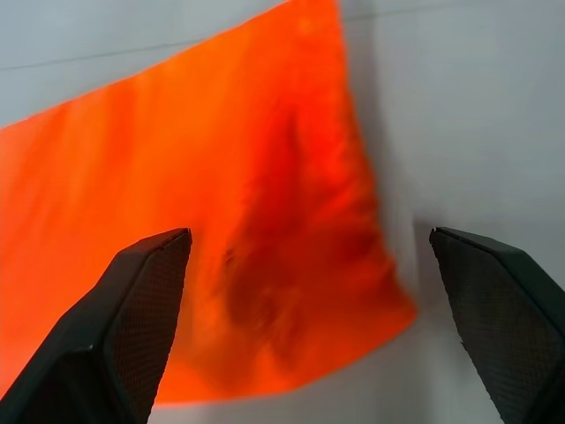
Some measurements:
closer one? the spot at pixel [352, 197] / the spot at pixel [526, 292]
Tell me briefly. The spot at pixel [526, 292] sits closer.
distance camera the spot at pixel [374, 233]
Tell me briefly. Its depth is about 115 mm.
What is the direct line distance between the spot at pixel [489, 214] and the spot at pixel [380, 213]? Tell me briefly. Around 33 mm, point to point.
distance the spot at pixel [423, 32] and the spot at pixel [316, 170]
Tell me briefly. Somewhere around 74 mm.
I want to know how far the spot at pixel [374, 233] is from the spot at pixel [352, 197]. Tell me briefly. I'd say 14 mm.
the spot at pixel [423, 32] vs the spot at pixel [489, 214], which is further away
Tell me briefly. The spot at pixel [423, 32] lies farther out.
